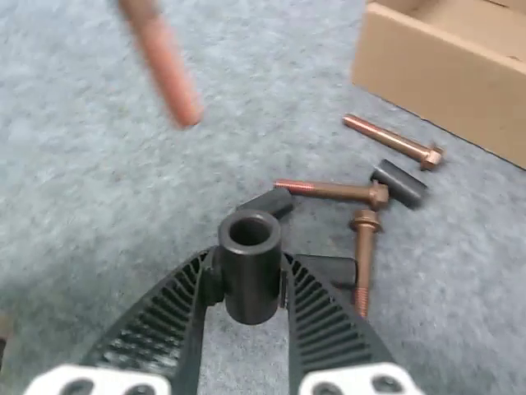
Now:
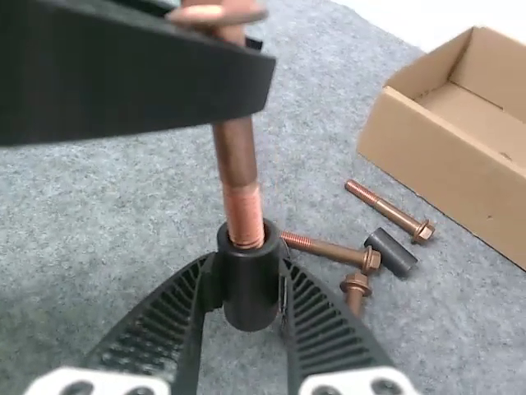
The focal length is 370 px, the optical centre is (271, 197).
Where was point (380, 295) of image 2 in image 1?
[392, 228]
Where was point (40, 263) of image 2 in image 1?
[48, 247]
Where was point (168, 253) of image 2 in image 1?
[170, 219]
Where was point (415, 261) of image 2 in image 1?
[426, 188]
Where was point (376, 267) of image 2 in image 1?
[385, 200]
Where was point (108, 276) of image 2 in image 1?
[116, 250]
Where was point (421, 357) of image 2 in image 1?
[440, 285]
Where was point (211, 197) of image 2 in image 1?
[206, 157]
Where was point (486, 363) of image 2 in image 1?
[510, 281]
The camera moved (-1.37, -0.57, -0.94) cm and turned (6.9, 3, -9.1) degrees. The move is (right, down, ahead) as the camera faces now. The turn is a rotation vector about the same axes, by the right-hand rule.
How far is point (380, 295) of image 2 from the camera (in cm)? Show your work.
Match in image 1: (392, 228)
Lens distortion: small
With the camera's turn undone = (392, 228) rotated by (-6.9, -3, 9.1) degrees = (363, 290)
Parallax in x = 363 − 380 = -17 px
Pixels from centre = 363 − 271 = 92 px
Depth = (focal length × move right − pixels from centre × move ahead) ÷ parallax = (370 × (-1.37) − 92 × (-0.94)) ÷ (-17) = (-506.9 − (-86.48)) ÷ (-17) = -420.42 ÷ (-17) = 24.7 cm
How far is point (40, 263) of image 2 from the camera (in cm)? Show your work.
Match in image 1: (48, 247)
Lens distortion: small
With the camera's turn undone = (48, 247) rotated by (-6.9, -3, 9.1) degrees = (7, 256)
Parallax in x = 7 − 40 = -33 px
Pixels from centre = 7 − 271 = -264 px
Depth = (focal length × move right − pixels from centre × move ahead) ÷ parallax = (370 × (-1.37) − (-264) × (-0.94)) ÷ (-33) = (-506.9 − 248.16) ÷ (-33) = -755.06 ÷ (-33) = 22.9 cm
